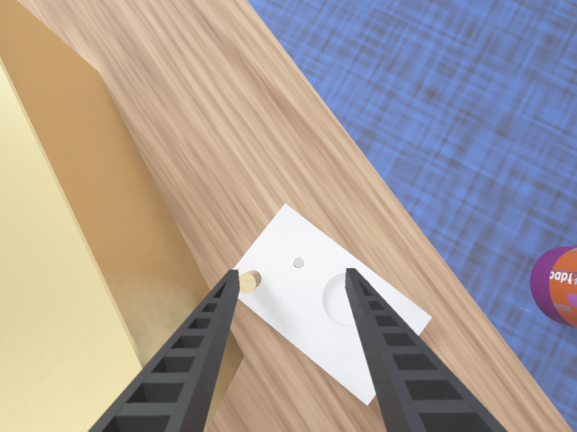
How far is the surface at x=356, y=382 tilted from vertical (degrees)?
90°
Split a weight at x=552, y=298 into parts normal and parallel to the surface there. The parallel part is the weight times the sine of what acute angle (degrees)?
89°
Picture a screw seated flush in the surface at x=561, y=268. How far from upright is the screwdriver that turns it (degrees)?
90°
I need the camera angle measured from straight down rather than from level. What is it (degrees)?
6°
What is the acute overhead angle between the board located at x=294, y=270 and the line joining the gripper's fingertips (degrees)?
39°
